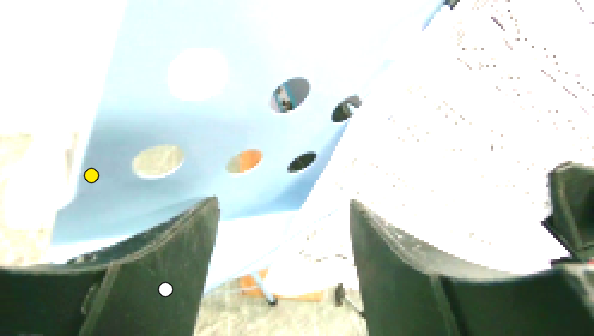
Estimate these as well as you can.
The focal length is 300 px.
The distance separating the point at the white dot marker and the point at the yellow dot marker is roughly 5.8cm.
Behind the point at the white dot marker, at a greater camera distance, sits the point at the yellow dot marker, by 2.7cm.
